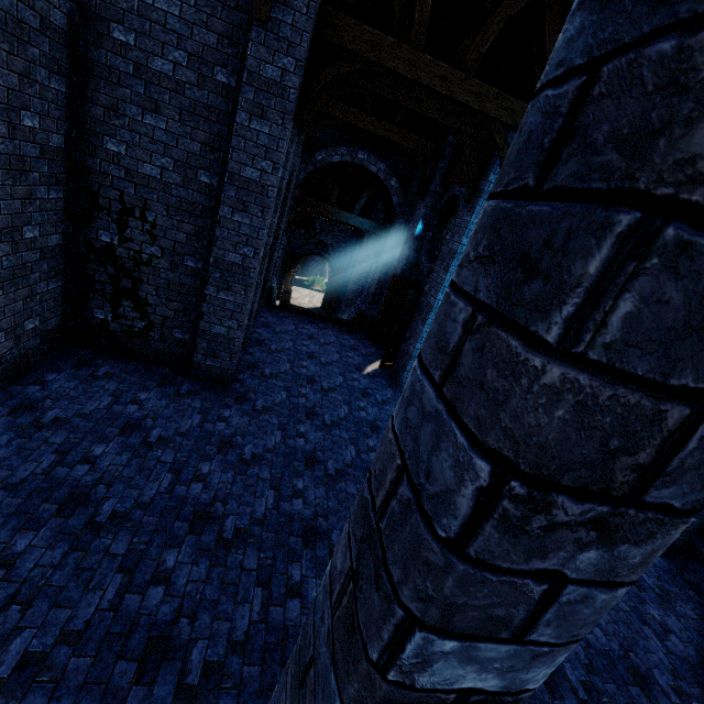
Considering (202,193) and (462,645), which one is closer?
(462,645)

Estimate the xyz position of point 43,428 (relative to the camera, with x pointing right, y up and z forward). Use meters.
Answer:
(-4.52, -1.12, 5.15)

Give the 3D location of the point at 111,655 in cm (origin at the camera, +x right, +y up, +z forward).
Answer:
(-219, -276, 321)

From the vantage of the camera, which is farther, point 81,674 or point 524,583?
point 81,674

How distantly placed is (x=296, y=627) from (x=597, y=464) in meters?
4.52

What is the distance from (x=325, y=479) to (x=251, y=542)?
1737 millimetres

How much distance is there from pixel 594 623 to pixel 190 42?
25.5 feet

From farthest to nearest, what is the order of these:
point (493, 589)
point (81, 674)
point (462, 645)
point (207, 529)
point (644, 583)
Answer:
point (644, 583), point (207, 529), point (81, 674), point (462, 645), point (493, 589)

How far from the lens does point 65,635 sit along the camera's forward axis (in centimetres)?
323

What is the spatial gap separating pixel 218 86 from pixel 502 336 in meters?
7.11

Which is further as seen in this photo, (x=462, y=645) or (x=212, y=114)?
(x=212, y=114)

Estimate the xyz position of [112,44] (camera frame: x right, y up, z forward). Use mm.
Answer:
(-3656, 4698, 5379)

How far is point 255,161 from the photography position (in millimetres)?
5957

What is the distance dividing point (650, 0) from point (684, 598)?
9.45 metres

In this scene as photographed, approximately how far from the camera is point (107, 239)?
6469mm

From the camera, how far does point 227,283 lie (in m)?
6.74

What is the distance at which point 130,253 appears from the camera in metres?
6.61

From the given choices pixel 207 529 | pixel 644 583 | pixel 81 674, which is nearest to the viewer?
pixel 81 674

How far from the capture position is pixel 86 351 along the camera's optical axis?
714 cm

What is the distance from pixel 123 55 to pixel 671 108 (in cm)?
768

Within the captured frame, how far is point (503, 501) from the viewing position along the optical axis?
583 millimetres

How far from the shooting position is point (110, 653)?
3.21 meters

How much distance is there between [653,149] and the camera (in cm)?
43
